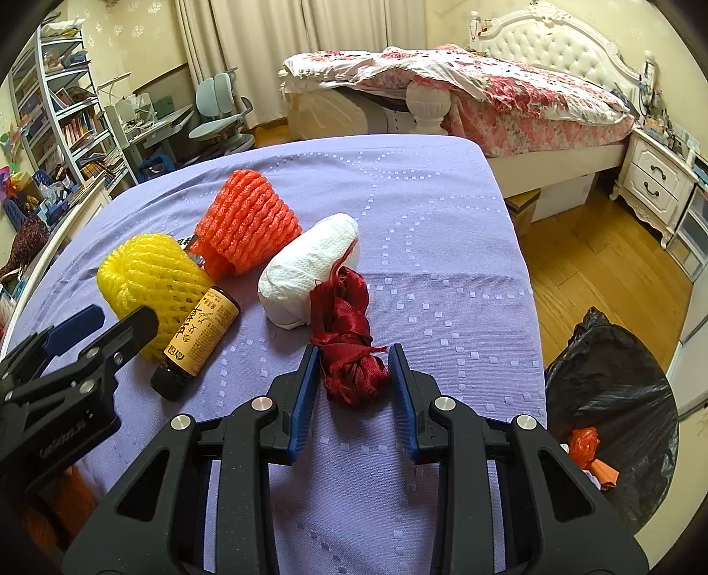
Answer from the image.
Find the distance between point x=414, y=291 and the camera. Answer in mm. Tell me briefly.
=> The photo places point x=414, y=291 at a depth of 147 mm.
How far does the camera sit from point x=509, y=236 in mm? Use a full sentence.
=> Seen from the camera, point x=509, y=236 lies at a depth of 163 mm.
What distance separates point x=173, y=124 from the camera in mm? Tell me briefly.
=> Along the camera's viewing axis, point x=173, y=124 is 1373 mm out.
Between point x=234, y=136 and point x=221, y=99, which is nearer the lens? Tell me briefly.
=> Depth-wise, of point x=221, y=99 and point x=234, y=136, the nearer is point x=221, y=99.
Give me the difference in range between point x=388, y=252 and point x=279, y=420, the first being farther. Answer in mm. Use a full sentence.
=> From the camera, point x=388, y=252 is more distant than point x=279, y=420 by 97 mm.
